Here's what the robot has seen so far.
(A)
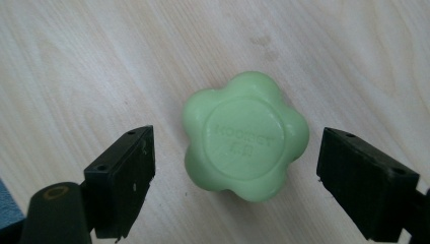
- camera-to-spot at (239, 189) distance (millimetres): 104
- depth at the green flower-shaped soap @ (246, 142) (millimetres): 101
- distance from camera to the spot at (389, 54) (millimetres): 133
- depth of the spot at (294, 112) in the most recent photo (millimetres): 104
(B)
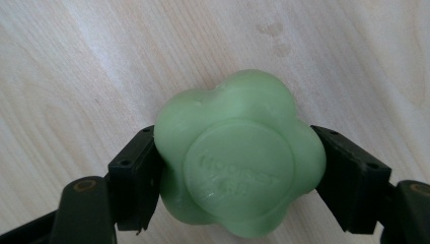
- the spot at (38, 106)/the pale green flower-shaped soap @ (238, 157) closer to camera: pale green flower-shaped soap @ (238, 157)
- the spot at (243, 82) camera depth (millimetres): 67
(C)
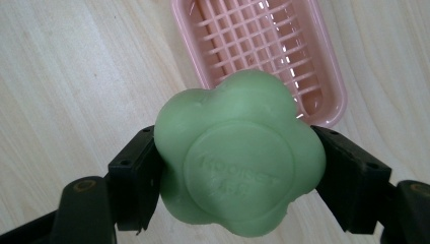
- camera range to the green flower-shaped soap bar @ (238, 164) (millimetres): 70
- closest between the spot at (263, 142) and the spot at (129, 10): spot at (263, 142)
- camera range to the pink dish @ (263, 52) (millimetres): 151
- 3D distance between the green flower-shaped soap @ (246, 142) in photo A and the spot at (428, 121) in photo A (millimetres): 120
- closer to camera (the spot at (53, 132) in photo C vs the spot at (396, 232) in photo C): spot at (396, 232) in photo C
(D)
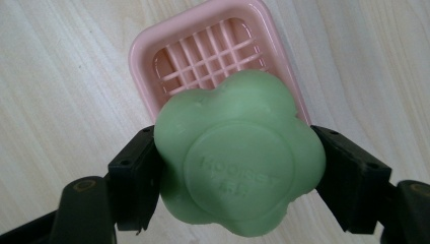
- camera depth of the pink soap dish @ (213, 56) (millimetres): 142
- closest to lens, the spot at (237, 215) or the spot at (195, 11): spot at (237, 215)
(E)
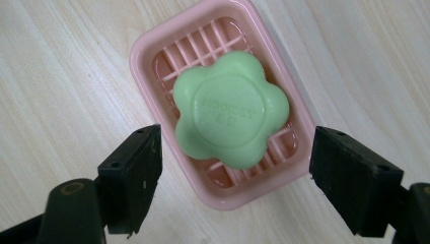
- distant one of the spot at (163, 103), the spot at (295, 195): spot at (295, 195)
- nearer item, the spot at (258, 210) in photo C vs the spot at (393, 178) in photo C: spot at (258, 210) in photo C
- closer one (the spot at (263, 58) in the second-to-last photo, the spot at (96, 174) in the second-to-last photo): spot at (263, 58) in the second-to-last photo
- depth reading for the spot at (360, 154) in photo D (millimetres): 72
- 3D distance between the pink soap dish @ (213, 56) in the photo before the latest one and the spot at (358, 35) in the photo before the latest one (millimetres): 102
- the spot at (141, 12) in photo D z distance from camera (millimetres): 151
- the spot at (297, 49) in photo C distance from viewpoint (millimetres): 149
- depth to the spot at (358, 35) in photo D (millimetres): 151
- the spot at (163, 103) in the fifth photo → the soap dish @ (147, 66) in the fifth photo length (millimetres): 26
